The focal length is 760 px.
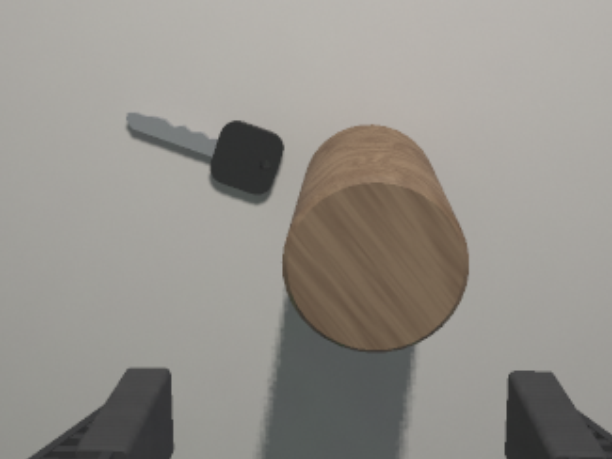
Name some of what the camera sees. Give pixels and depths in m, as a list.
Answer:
- cylinder (373, 243): 0.193 m
- key (226, 151): 0.273 m

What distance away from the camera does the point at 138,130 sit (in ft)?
0.896

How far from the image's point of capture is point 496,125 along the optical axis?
26.7 centimetres

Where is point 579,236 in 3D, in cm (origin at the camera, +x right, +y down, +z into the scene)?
(10.0, 0.2, 27.7)

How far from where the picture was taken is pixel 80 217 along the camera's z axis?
287mm

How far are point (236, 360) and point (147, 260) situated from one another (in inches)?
2.04

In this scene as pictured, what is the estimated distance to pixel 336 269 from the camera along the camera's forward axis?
0.196 m

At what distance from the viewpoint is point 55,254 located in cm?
29.2

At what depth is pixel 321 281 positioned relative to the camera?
0.197 m

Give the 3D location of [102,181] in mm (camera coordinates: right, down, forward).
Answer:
(-75, -18, 283)

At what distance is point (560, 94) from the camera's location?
0.863ft

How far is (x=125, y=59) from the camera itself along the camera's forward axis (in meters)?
0.269
